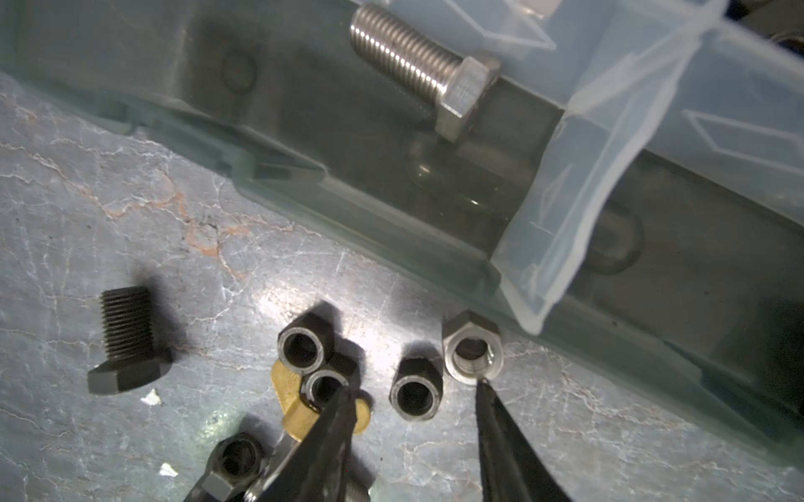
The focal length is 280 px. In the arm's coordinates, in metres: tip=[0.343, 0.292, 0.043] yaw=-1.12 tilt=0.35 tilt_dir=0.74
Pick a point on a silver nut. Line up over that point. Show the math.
Silver nut: at (471, 354)
Spot straight below the gripper: (424, 365)
Gap right in the image ~ 0.020 m
Gap up in the image ~ 0.002 m
Image right, in the arm's axes = (cos(yaw), sin(yaw)) = (cos(-1.12), sin(-1.12)) = (0.436, -0.900)
Image up, in the arm's axes = (-sin(yaw), cos(yaw)) = (0.900, 0.436)
Move = gap right * image right + gap up * image up = 0.020 * (0.436, -0.900) + 0.002 * (0.900, 0.436) = (0.011, -0.017) m
New position = tip + move = (0.343, 0.292) + (0.011, -0.017) = (0.354, 0.275) m
Length of the move = sqrt(0.011**2 + (-0.017)**2) = 0.02025 m
Lined up already (within 0.02 m)? 0.02025 >= 0.02, so no
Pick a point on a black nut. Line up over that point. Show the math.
Black nut: at (416, 393)
Spot straight below the gripper: (424, 365)
Gap right in the image ~ -0.004 m
Gap up in the image ~ -0.013 m
Image right, in the arm's axes = (cos(yaw), sin(yaw)) = (cos(-1.12), sin(-1.12)) = (0.436, -0.900)
Image up, in the arm's axes = (-sin(yaw), cos(yaw)) = (0.900, 0.436)
Move = gap right * image right + gap up * image up = -0.004 * (0.436, -0.900) + (-0.013) * (0.900, 0.436) = (-0.013, -0.002) m
New position = tip + move = (0.343, 0.292) + (-0.013, -0.002) = (0.330, 0.290) m
Length of the move = sqrt((-0.013)**2 + (-0.002)**2) = 0.013 m
Lined up already (within 0.02 m)? 0.013 < 0.02, so yes
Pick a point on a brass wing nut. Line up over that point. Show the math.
Brass wing nut: at (300, 417)
Spot straight below the gripper: (424, 365)
Gap right in the image ~ -0.053 m
Gap up in the image ~ -0.021 m
Image right, in the arm's axes = (cos(yaw), sin(yaw)) = (cos(-1.12), sin(-1.12)) = (0.436, -0.900)
Image up, in the arm's axes = (-sin(yaw), cos(yaw)) = (0.900, 0.436)
Move = gap right * image right + gap up * image up = -0.053 * (0.436, -0.900) + (-0.021) * (0.900, 0.436) = (-0.042, 0.039) m
New position = tip + move = (0.343, 0.292) + (-0.042, 0.039) = (0.301, 0.331) m
Length of the move = sqrt((-0.042)**2 + 0.039**2) = 0.057 m
Lined up already (within 0.02 m)? 0.057 >= 0.02, so no
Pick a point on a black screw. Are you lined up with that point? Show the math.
Black screw: at (127, 343)
Spot straight below the gripper: (424, 365)
Gap right in the image ~ -0.130 m
Gap up in the image ~ 0.007 m
Image right, in the arm's axes = (cos(yaw), sin(yaw)) = (cos(-1.12), sin(-1.12)) = (0.436, -0.900)
Image up, in the arm's axes = (-sin(yaw), cos(yaw)) = (0.900, 0.436)
Move = gap right * image right + gap up * image up = -0.130 * (0.436, -0.900) + 0.007 * (0.900, 0.436) = (-0.050, 0.120) m
New position = tip + move = (0.343, 0.292) + (-0.050, 0.120) = (0.293, 0.412) m
Length of the move = sqrt((-0.050)**2 + 0.120**2) = 0.130 m
Lined up (within 0.02 m)? 0.130 >= 0.02, so no
